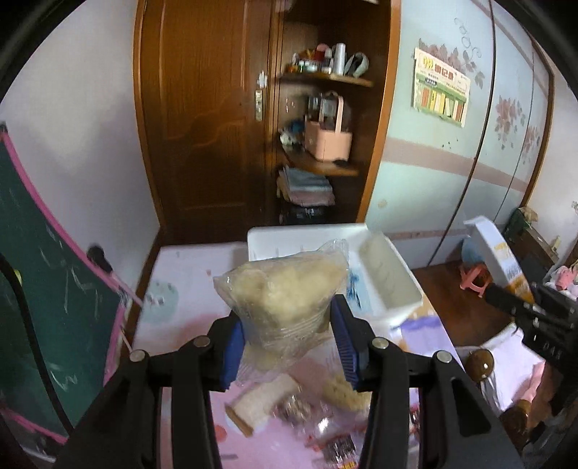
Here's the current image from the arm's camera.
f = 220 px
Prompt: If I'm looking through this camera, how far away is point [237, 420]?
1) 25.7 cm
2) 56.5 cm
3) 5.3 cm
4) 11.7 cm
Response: 1

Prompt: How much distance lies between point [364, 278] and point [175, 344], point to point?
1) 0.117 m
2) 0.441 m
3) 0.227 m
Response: 2

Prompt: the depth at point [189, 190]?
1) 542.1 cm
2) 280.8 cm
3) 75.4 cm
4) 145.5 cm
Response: 4

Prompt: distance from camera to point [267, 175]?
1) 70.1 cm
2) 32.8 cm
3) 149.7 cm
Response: 3

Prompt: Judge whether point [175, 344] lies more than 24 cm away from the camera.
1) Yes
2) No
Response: 1

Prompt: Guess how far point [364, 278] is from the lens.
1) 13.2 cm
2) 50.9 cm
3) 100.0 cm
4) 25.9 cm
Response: 2

